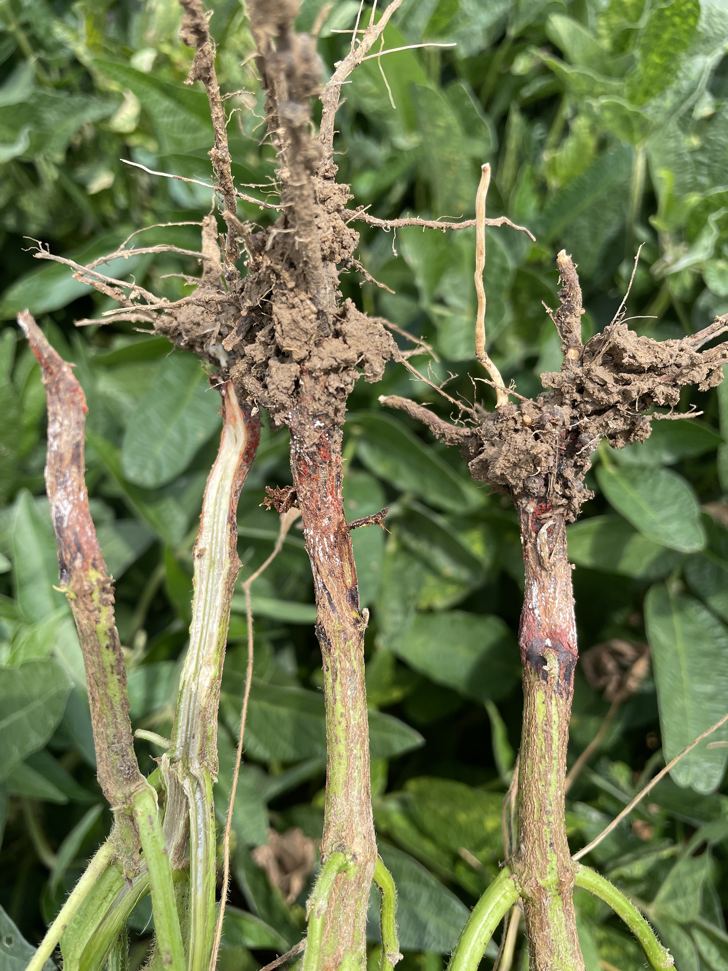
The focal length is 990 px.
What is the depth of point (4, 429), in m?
0.261
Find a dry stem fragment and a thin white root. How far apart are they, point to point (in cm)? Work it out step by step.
Dry stem fragment: pixel (87, 587), depth ≈ 17.5 cm
Thin white root: pixel (482, 288), depth ≈ 18.7 cm
Offset in the image plane ≈ 9.0 cm
Depth offset = 18.7 - 17.5 = 1.2 cm
Total distance = √(offset in the image plane² + depth offset²) = √(9.0² + 1.2²) = 9.1 cm
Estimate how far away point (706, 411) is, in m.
0.261
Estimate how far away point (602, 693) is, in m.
0.269
